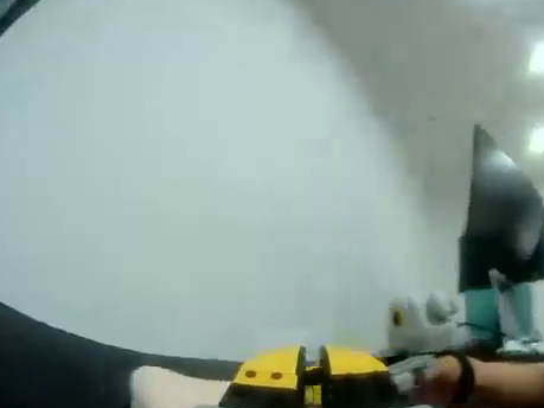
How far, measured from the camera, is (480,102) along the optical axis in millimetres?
1254

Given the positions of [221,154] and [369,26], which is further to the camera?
[369,26]

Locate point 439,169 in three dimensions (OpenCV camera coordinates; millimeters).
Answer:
(1427, -349, 1819)

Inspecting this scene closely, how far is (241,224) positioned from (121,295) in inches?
14.13

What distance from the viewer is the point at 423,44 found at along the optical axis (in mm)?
1195

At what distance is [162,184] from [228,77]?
0.391m

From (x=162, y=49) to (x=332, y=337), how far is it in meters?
1.115

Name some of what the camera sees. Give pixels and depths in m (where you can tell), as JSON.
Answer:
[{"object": "dark monitor", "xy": [504, 222], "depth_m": 0.536}, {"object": "towel", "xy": [171, 400]}]

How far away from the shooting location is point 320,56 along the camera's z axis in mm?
1137

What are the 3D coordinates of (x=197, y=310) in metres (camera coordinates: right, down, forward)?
(-0.183, 0.238, 0.530)

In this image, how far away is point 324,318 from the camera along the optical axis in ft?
2.739

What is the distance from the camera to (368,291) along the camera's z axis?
1.075 metres

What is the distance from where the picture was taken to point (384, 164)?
4.692 feet

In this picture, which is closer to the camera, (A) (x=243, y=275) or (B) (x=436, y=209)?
(A) (x=243, y=275)

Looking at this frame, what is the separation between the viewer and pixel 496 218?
528mm

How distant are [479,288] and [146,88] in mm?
1498

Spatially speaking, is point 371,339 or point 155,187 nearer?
point 155,187

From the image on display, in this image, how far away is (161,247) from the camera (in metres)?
0.503
